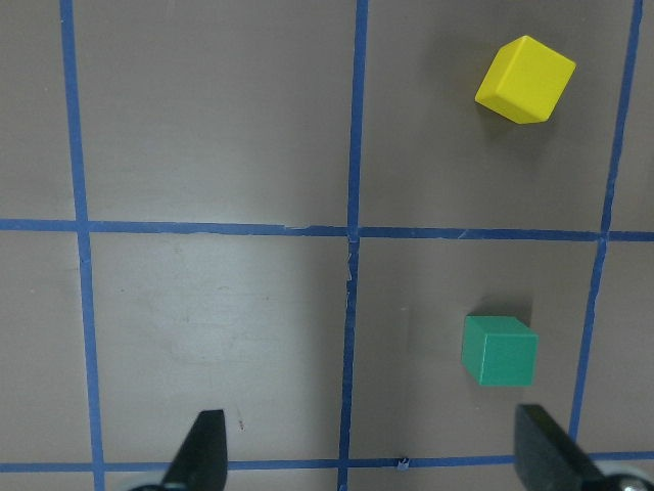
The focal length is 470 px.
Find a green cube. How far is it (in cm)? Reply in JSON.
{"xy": [498, 355], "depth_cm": 41.7}
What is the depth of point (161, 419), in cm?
46.0
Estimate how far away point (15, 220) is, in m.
0.41
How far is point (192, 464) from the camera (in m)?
0.11
